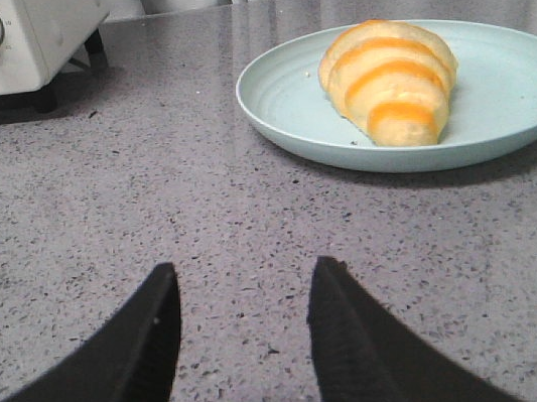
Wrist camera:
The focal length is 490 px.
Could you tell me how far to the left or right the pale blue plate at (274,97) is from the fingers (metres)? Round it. right: 0.02
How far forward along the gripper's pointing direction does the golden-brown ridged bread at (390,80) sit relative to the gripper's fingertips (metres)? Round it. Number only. 0.17
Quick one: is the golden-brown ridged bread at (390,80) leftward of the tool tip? no
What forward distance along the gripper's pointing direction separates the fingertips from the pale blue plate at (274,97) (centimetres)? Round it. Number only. 24
